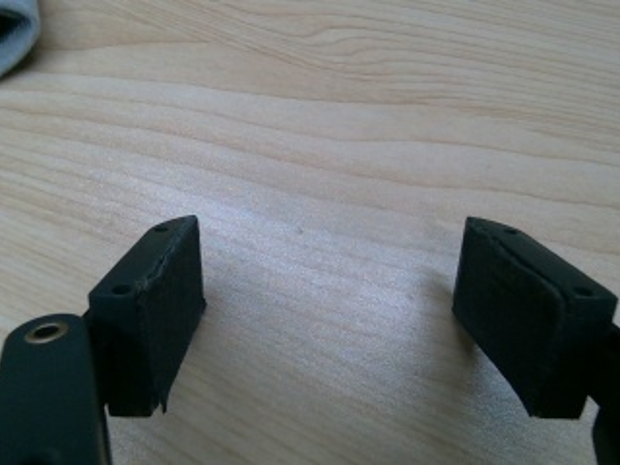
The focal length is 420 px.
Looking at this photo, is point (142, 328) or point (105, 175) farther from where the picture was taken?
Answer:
point (105, 175)
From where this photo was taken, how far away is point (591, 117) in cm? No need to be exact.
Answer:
14
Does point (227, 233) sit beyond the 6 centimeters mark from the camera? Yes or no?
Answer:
Yes.
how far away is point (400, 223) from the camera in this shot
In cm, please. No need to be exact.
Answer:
12
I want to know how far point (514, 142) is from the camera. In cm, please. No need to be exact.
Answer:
14
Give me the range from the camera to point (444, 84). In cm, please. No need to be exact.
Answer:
15
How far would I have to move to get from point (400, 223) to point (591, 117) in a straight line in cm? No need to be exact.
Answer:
8
